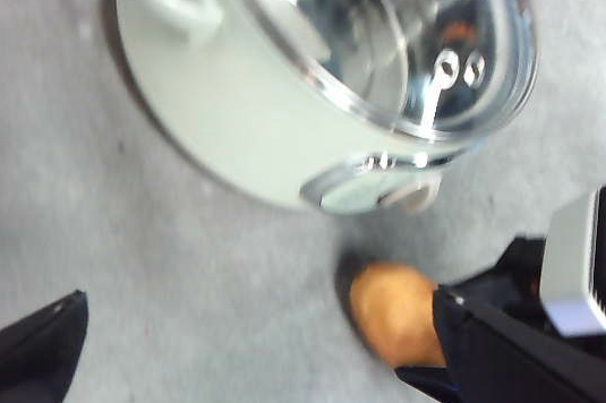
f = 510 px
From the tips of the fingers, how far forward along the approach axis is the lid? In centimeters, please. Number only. 30.8
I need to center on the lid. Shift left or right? right
